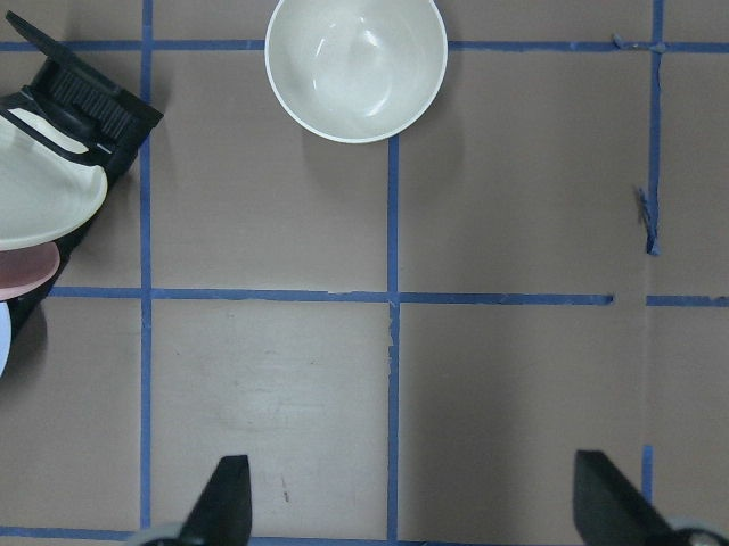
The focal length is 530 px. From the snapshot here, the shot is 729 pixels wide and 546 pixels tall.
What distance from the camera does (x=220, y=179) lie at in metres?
0.507

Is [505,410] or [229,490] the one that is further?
[505,410]

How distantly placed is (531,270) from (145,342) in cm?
37.7

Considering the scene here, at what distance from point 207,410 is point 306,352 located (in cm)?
11.2

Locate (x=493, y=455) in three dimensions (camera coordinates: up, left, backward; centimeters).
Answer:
(-17.2, -12.0, -50.3)

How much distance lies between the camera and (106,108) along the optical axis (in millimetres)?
496

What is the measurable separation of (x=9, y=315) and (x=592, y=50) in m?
0.592

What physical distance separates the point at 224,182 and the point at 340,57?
0.524 feet

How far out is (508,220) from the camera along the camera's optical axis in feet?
1.636

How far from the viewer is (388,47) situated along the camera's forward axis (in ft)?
1.601

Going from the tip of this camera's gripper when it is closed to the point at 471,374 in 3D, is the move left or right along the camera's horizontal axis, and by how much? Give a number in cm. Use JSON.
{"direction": "right", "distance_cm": 8.6}

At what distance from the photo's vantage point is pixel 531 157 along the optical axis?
49.7 cm

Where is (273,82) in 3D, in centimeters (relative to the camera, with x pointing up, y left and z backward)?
(15.9, 7.7, -43.4)

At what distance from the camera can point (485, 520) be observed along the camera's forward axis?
505 millimetres

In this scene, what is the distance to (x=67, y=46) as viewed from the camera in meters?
0.509

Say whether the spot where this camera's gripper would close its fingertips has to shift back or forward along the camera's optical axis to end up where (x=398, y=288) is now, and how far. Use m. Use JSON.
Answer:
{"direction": "forward", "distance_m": 0.344}

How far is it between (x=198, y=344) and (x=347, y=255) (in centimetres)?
16.8

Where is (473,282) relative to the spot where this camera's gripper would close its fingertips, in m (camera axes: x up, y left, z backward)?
(0.050, -0.088, -0.341)

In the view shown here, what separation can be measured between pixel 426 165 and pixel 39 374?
0.428 metres

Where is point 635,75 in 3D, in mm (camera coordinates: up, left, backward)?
(187, -250, -493)

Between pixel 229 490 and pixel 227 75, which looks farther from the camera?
pixel 227 75

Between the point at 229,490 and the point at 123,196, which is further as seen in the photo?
the point at 123,196

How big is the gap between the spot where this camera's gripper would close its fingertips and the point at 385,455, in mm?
366

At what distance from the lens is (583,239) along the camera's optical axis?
496mm

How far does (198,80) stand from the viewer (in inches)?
19.90
